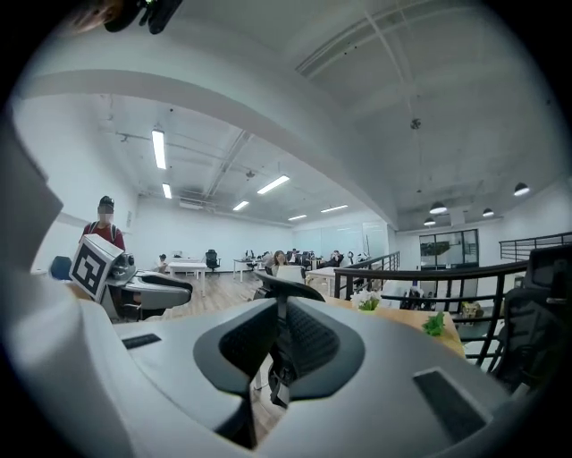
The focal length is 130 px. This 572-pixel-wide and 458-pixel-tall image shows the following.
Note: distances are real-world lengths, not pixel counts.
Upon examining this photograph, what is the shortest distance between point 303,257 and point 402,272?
461.8 cm

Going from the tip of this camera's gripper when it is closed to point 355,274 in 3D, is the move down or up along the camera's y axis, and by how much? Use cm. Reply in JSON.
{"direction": "down", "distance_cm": 40.1}

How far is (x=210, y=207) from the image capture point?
200.61 inches

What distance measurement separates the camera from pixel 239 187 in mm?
4534

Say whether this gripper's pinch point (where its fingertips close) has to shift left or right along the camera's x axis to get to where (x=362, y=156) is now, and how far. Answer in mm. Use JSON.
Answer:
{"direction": "right", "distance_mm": 1383}

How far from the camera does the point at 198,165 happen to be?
9.839 feet

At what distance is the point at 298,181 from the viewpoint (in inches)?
167.48

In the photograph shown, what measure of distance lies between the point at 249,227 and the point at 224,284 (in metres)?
2.979

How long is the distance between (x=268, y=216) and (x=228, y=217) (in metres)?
1.826

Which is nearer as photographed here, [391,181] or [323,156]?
[323,156]

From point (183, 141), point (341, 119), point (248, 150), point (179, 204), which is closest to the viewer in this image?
point (341, 119)

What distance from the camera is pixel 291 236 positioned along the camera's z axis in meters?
6.266

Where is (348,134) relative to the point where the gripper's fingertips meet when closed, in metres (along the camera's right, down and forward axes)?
(1.008, -1.554, 1.699)

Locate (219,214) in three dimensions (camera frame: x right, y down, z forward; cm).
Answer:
(-292.5, -59.7, 556.5)

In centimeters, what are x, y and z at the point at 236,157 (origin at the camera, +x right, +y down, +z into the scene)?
(-121.1, -171.1, 297.7)

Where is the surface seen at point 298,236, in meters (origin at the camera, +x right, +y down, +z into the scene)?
(0.546, 0.397, 6.022)

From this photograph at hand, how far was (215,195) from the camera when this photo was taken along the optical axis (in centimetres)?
511.3

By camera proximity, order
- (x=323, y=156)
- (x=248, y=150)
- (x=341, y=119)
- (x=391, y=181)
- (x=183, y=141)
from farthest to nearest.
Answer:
1. (x=391, y=181)
2. (x=248, y=150)
3. (x=183, y=141)
4. (x=341, y=119)
5. (x=323, y=156)

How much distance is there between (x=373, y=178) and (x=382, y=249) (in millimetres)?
2664

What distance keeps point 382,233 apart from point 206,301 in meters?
5.345

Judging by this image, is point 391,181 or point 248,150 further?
point 391,181

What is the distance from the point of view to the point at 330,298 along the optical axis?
1.160 meters

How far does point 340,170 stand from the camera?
144.9 centimetres

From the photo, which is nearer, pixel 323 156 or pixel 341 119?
pixel 323 156

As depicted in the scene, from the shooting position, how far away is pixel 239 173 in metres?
3.654

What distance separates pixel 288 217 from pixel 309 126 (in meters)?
5.217

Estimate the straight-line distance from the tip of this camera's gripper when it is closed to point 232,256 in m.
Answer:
6.204
